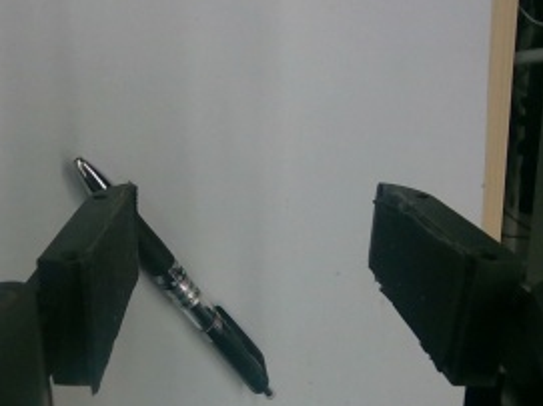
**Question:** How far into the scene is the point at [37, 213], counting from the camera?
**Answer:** It's roughly 14.1 cm from the lens.

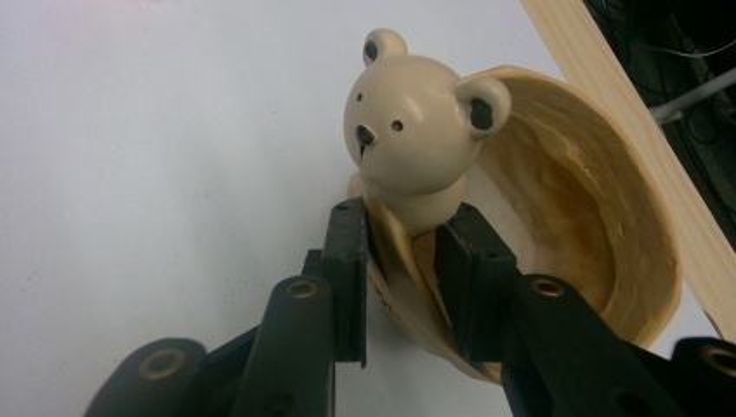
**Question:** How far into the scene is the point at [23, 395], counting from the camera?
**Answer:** It's roughly 11.1 cm from the lens.

